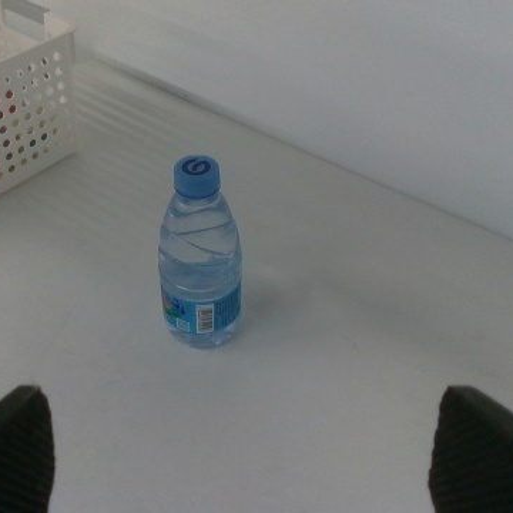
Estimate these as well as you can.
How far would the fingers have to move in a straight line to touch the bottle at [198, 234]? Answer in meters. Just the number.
0.325

